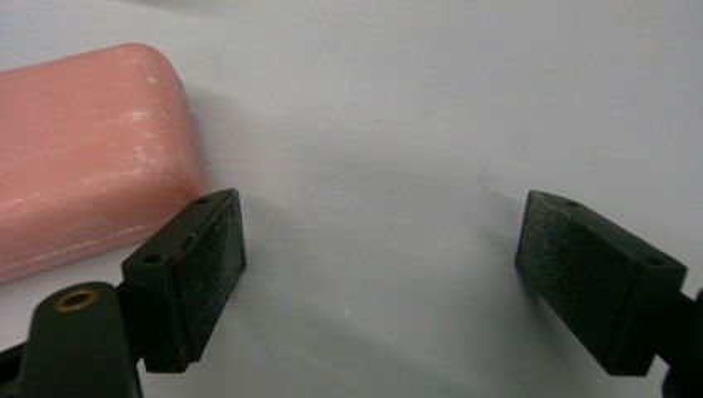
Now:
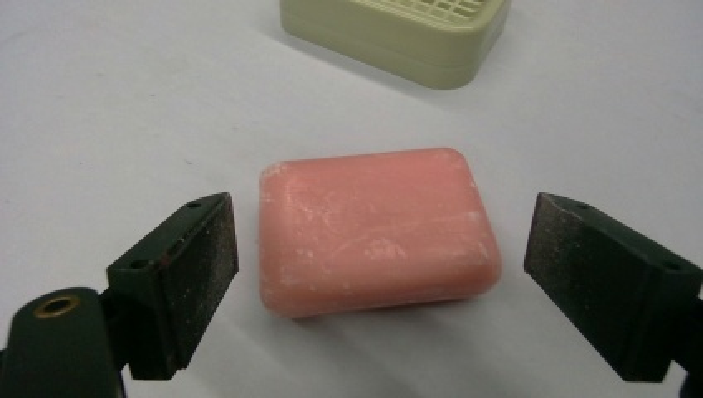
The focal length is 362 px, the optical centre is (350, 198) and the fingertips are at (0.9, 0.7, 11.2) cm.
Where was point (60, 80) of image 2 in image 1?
out of view
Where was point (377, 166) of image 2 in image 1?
[20, 80]
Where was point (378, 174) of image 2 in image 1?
[19, 89]
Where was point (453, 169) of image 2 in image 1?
[126, 65]
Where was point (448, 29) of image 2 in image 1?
out of view
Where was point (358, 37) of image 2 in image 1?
out of view
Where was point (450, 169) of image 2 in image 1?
[122, 66]
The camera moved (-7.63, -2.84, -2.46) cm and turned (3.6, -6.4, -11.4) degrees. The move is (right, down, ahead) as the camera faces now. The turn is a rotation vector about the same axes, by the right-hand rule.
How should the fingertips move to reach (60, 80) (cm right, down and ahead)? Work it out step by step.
In image 1: out of view, so can't triangulate
Estimated depth ≈ 19.5 cm
Right of the camera ≈ -15.8 cm
Down from the camera ≈ -6.5 cm
From the fingertips = (right, down, depth) - fingertips = (-15.8, -6.5, 19.5) - (0.9, 0.7, 11.2) = (-16.7, -7.2, 8.3) cm
Between the fingers? no
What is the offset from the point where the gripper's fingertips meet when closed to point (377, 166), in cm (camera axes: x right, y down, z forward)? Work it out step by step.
In image 1: (20, 80)
Lens distortion: small
Without the rotation = (20, 80) rotated by (-3.6, 6.4, 11.4) degrees = (117, 61)
Parallax in x = 117 - 377 = -260 px
Pixels from centre = 117 - 350 = -233 px
Depth = (focal length * move right - pixels from centre * move ahead) / parallax = (362 * (-7.63) - (-233) * (-2.46)) / (-260) = (-2762.06 - 573.18) / (-260) = -3335.24 / (-260) = 12.8 cm
Right of the camera = (x - centre x) * depth / focal length = (377 - 350) * 12.8 / 362 = 1.0 cm
Down from the camera = (y - centre y) * depth / focal length = (166 - 198) * 12.8 / 362 = -1.1 cm
From the fingertips = (right, down, depth) - fingertips = (1.0, -1.1, 12.8) - (0.9, 0.7, 11.2) = (0.1, -1.8, 1.6) cm
Between the fingers? no
